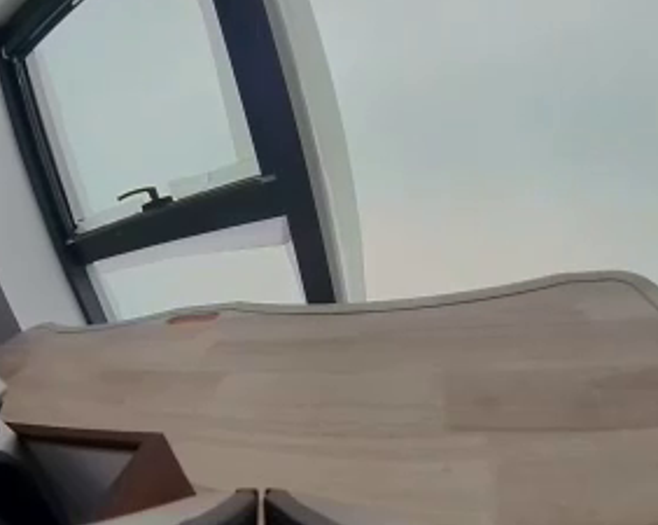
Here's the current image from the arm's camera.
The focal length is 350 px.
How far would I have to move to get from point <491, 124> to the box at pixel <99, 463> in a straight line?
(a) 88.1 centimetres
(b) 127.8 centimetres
a
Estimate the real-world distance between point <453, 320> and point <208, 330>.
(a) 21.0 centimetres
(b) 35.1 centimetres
b
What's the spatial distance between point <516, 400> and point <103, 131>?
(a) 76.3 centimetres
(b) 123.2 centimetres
b
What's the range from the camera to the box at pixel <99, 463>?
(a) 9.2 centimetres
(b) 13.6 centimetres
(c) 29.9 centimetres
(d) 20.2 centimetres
b
